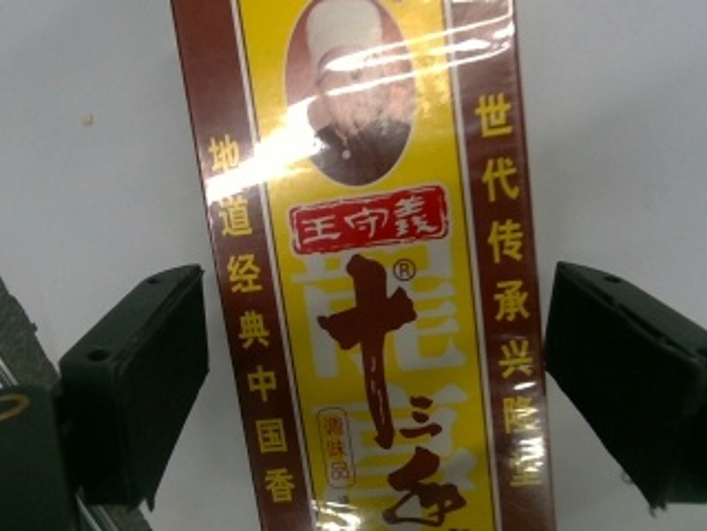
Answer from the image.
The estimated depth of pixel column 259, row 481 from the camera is 89 mm.
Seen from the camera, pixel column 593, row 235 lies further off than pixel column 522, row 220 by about 25 mm.
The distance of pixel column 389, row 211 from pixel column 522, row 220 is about 22 mm.
